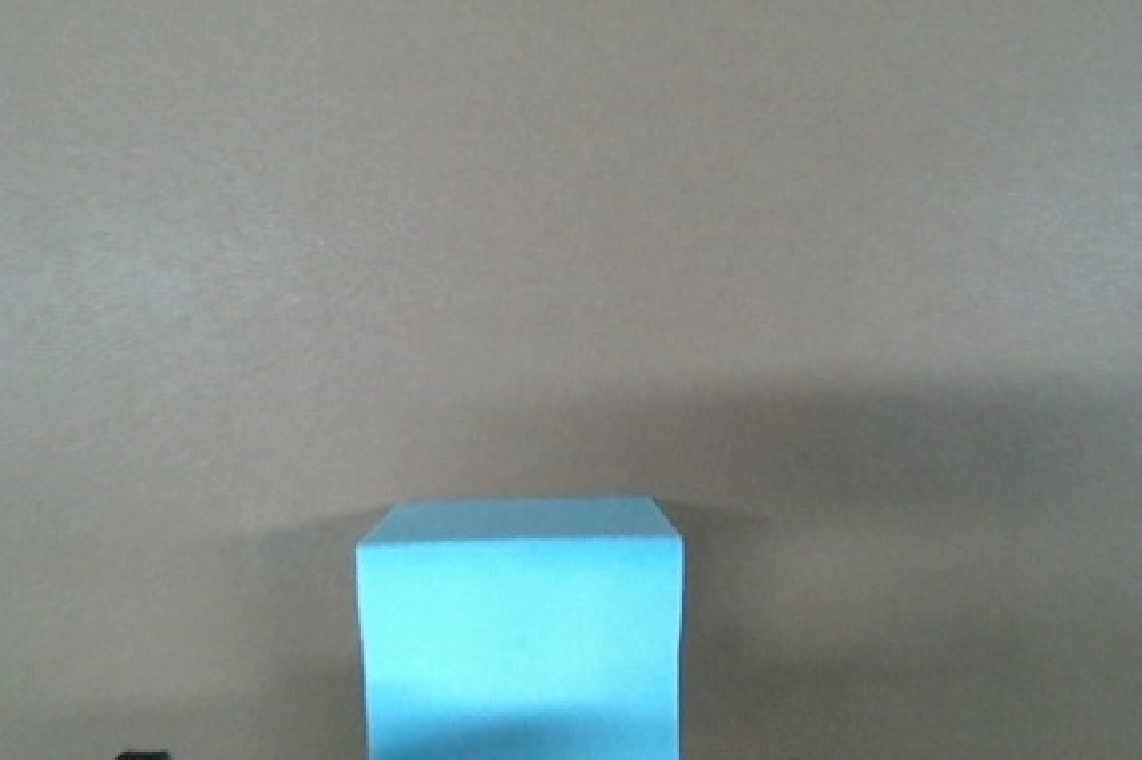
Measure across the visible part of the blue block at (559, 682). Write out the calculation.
Physical span ≈ 5.4 cm
Opposite edges: (365, 684), (681, 681)
Span in the image = √((681 - 365)² + (684 - 681)²) = 316 px
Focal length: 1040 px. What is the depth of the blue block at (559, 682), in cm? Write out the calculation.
Distance from the camera = focal length · physical span / span in the image = 1040 · 5.4 / 316 = 17.8 cm
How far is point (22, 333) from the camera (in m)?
0.245
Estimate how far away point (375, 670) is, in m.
0.177
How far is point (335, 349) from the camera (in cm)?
24.7
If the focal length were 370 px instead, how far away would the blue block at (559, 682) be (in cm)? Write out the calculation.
Distance from the camera = focal length · physical span / span in the image = 370 · 5.4 / 316 = 6.3 cm
